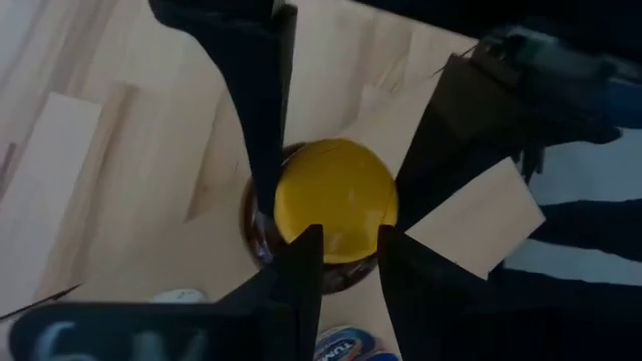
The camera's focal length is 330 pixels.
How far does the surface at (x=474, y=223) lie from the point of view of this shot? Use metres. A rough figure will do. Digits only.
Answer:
0.33
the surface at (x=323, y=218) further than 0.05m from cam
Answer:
yes
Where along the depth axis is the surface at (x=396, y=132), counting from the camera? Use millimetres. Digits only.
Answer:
312
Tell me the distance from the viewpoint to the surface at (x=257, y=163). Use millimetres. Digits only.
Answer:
107
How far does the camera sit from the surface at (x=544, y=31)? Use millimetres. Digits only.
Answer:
86
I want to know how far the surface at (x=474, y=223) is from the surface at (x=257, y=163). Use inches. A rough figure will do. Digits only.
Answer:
11
